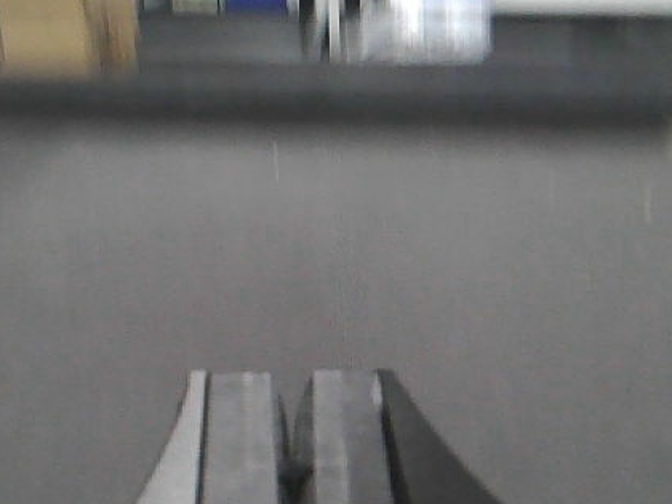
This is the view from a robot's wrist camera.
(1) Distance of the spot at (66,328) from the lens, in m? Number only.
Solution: 0.610
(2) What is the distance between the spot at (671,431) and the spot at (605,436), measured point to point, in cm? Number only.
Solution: 4.3
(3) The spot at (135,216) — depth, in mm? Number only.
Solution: 780
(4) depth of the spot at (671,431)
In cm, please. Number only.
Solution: 53.0
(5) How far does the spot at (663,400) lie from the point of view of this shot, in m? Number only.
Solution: 0.557
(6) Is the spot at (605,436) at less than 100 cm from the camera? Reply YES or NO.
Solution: YES
